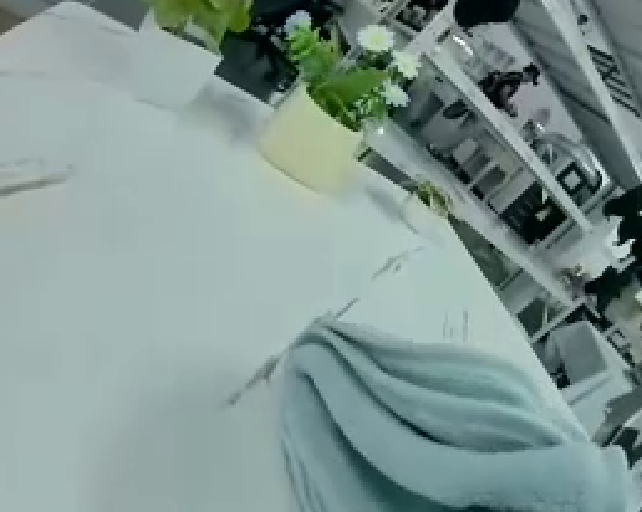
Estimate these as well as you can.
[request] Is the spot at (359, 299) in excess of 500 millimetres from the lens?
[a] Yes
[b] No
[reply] b
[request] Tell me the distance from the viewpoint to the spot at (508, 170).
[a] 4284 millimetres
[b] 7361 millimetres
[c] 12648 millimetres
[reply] a
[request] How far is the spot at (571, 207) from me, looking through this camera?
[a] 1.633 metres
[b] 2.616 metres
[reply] a
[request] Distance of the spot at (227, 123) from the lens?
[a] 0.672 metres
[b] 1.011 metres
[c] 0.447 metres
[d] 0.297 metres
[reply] c
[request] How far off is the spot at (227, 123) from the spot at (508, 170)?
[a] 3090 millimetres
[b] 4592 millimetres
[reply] b
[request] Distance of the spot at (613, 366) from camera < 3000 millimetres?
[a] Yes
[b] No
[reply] a
